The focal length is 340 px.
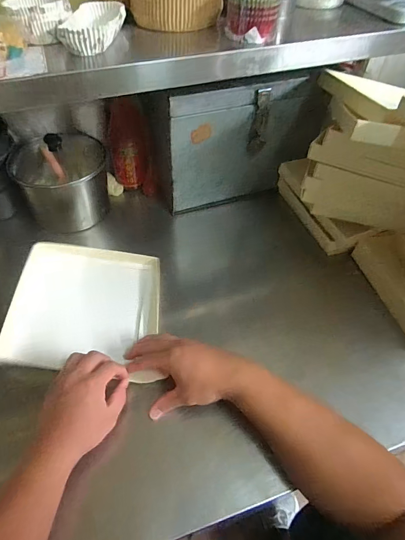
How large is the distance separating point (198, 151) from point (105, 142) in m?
0.23

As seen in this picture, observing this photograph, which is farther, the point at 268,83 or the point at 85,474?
the point at 268,83

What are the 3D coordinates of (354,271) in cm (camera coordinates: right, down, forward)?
(29.2, 0.5, 69.3)

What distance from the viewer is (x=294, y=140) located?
2.514 feet

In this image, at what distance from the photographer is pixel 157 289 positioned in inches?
23.94

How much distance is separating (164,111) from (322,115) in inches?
13.05

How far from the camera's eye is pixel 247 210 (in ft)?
2.86

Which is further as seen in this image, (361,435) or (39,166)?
(39,166)

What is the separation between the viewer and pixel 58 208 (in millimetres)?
681

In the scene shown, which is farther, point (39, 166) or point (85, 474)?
point (39, 166)

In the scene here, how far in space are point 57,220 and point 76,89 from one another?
0.853ft

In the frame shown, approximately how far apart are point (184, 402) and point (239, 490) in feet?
0.42

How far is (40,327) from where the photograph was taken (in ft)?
1.72

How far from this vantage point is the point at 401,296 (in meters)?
0.59

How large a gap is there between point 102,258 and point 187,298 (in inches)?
14.90

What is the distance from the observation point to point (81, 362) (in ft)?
1.44

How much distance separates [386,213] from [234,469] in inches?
18.71

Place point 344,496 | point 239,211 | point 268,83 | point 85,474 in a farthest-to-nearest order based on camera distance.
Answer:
point 239,211 > point 268,83 > point 85,474 > point 344,496

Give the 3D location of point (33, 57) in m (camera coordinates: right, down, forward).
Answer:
(-0.240, -0.297, 0.477)

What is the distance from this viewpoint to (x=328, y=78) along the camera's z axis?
2.050ft

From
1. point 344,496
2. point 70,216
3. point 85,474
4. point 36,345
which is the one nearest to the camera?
point 344,496

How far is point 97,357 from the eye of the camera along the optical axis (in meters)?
0.46

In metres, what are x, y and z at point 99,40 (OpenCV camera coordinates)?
(-0.144, -0.314, 0.475)
